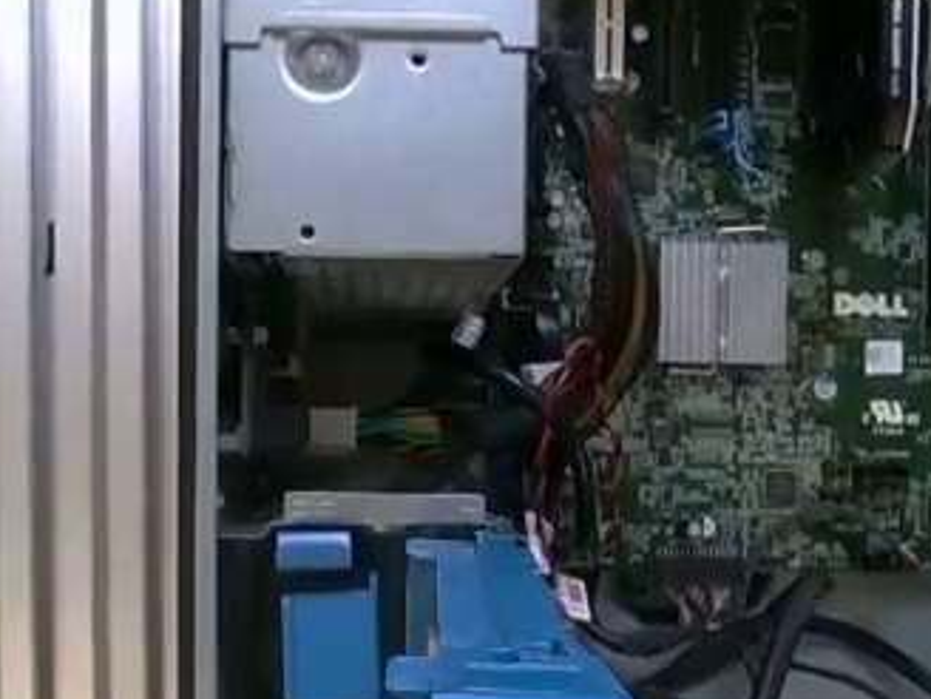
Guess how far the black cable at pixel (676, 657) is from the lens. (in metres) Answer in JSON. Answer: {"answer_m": 0.388}
